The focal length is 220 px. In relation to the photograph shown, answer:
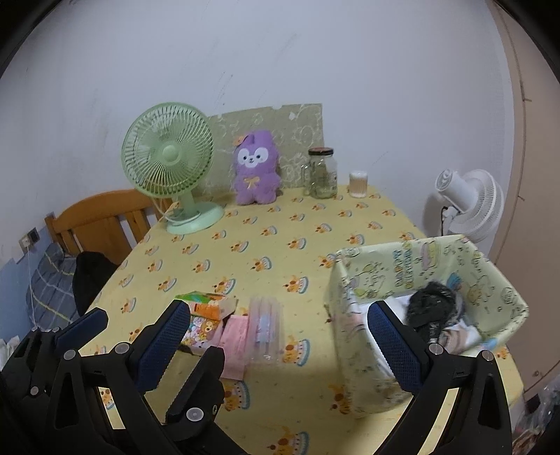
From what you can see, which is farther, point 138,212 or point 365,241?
point 138,212

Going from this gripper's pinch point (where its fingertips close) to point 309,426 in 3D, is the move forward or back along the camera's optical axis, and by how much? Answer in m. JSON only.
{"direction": "forward", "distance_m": 0.022}

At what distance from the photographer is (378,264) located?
0.741 ft

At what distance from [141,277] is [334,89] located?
73.5cm

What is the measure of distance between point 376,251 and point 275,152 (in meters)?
0.48

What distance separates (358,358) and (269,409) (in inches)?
4.61

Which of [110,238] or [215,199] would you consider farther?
[110,238]

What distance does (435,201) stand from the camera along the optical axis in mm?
721

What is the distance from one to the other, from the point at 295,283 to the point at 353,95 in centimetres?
60.8

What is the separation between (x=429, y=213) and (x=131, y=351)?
1001mm

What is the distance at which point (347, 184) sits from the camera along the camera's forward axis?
0.69 metres

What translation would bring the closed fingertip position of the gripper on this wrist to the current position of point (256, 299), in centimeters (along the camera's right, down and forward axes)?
(-3.0, 4.2, 15.3)

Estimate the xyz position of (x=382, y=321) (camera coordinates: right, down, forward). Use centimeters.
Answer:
(5.1, 3.9, 9.2)

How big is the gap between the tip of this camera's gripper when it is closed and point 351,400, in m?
0.13

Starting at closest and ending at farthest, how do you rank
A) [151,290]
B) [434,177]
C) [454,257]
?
1. [454,257]
2. [151,290]
3. [434,177]

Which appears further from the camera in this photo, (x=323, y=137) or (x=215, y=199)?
(x=215, y=199)

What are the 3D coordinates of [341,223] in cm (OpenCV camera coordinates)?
(14.3, -3.9, 47.3)

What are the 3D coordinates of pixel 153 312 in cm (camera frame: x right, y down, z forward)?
(-20.4, 11.7, 29.9)

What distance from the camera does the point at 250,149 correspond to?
1.916 ft

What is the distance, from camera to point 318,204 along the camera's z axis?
1.892ft

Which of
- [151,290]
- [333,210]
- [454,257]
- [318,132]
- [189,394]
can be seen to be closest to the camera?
[189,394]

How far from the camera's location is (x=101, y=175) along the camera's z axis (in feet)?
2.13

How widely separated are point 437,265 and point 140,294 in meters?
0.48

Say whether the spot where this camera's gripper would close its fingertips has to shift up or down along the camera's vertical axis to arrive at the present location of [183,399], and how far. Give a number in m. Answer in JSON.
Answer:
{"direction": "down", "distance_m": 0.029}

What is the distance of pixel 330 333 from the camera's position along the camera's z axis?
0.25 metres

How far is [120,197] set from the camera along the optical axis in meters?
0.68

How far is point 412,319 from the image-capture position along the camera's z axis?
177 millimetres
